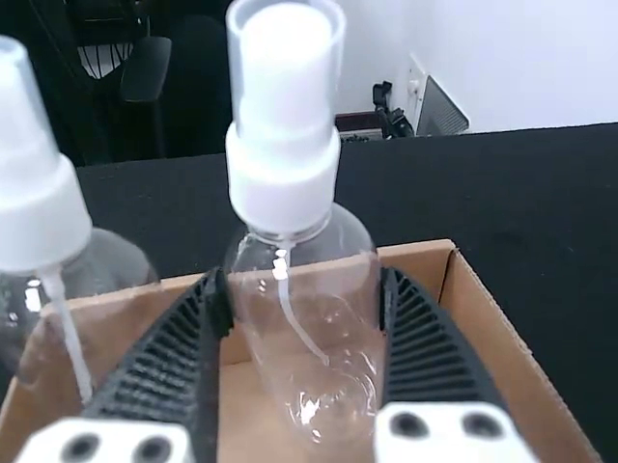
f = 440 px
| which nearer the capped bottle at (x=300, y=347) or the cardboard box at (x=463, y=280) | capped bottle |
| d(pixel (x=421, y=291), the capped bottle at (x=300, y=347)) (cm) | 3.6 |
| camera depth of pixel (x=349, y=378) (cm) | 13.1 |
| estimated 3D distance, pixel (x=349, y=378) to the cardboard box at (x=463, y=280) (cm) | 6.2 |
